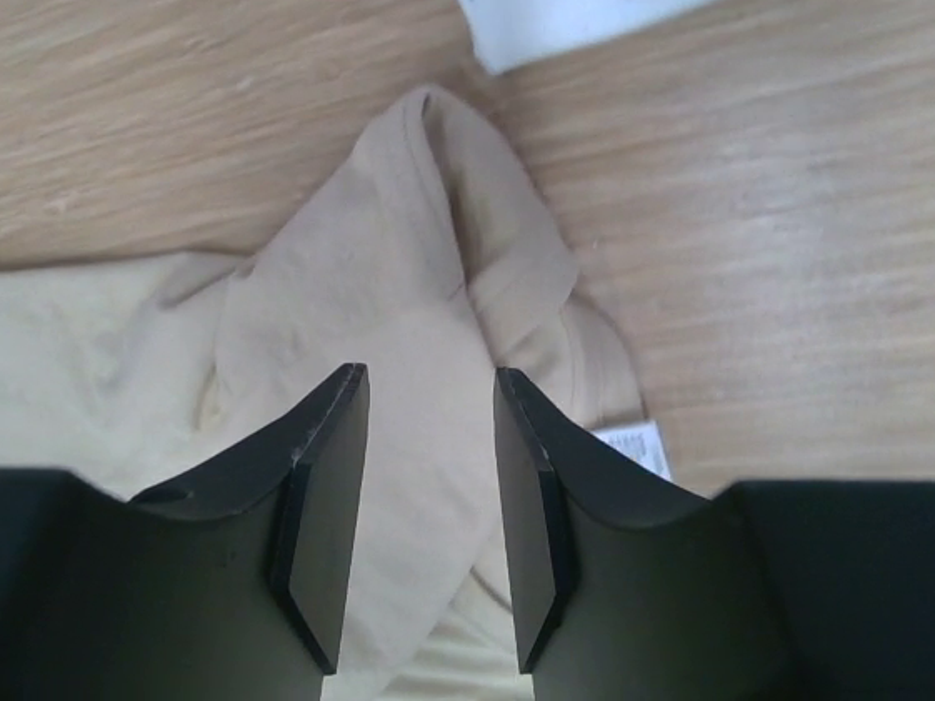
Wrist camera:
Determine whether the white label @ <639, 442> lies to the left or right of the gripper fingers in image coordinates. Return JSON.
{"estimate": "right"}
Measured from the tan cloth @ <424, 268>, is the white label @ <639, 442> up or down in the camera frame? Return JSON.
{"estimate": "down"}
In the frame, is the tan cloth @ <424, 268> to the right or to the left of the white label @ <639, 442>? Return JSON.
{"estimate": "left"}
